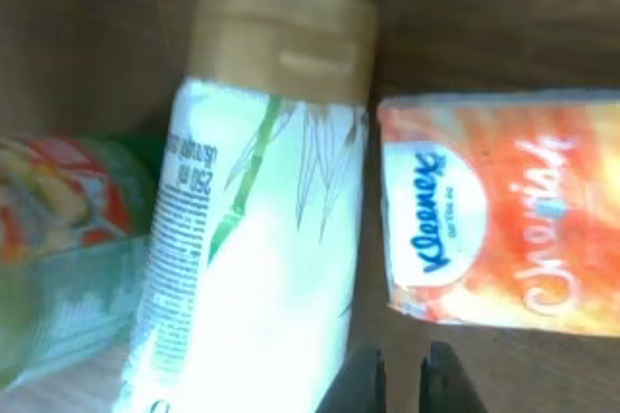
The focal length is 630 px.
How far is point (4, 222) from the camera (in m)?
0.137
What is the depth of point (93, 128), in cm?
22.6
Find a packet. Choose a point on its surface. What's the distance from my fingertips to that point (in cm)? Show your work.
Where the fingertips would meet: pixel (393, 377), depth ≈ 9.5 cm
Packet: pixel (551, 219), depth ≈ 13.5 cm
Forward = object depth - fingertip depth = 13.5 - 9.5 = 4.0 cm
Right of the fingertips ≈ 3.4 cm
Down from the fingertips ≈ -1.9 cm
Straight-line distance = √(forward² + right² + down²) = √(4.0² + 3.4² + (-1.9)²) = 5.6 cm
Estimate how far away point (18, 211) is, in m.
0.140
